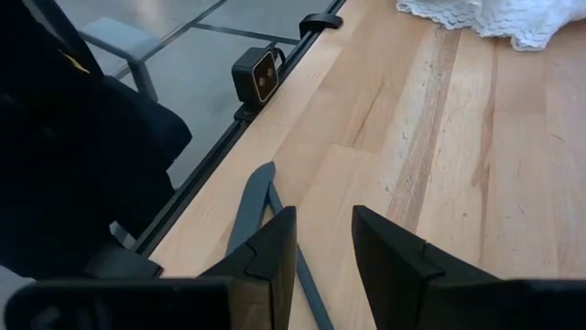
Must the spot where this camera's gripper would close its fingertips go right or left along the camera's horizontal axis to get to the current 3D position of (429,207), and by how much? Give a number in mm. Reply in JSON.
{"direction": "right", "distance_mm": 101}

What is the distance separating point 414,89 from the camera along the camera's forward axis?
1.106 feet

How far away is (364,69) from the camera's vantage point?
1.210 ft

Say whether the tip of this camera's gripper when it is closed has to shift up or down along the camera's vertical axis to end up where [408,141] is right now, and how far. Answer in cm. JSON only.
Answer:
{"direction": "up", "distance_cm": 4.3}

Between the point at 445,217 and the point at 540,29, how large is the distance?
1.012ft

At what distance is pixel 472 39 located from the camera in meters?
0.393

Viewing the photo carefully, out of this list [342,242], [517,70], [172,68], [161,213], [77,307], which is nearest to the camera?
[77,307]

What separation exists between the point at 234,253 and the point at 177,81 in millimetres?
1967

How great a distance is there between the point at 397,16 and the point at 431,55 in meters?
0.116

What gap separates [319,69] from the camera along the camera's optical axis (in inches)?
14.82

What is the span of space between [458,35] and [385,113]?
0.646ft

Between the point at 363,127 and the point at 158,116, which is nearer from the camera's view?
the point at 363,127

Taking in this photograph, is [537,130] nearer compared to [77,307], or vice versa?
[77,307]

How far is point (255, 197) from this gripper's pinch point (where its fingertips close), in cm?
14.9

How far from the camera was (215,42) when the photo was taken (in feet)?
6.818

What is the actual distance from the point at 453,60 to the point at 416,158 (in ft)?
0.573

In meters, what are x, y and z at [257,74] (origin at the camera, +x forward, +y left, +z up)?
(0.308, 0.038, 0.095)

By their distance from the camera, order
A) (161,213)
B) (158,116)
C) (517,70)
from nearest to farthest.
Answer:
(161,213) → (517,70) → (158,116)

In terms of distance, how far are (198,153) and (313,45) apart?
1124 mm

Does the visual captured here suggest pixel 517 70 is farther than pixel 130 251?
Yes

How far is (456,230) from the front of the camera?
0.748 ft

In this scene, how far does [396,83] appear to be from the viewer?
34.6 cm

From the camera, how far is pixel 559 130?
28.2 cm

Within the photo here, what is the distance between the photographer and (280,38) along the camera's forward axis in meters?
2.055

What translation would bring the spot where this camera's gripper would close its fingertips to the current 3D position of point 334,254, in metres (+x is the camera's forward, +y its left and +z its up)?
(0.115, -0.020, -0.048)

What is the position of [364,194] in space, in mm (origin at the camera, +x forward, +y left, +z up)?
(255, -61, -24)

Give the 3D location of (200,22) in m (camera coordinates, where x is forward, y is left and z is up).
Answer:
(2.301, 0.729, 1.125)
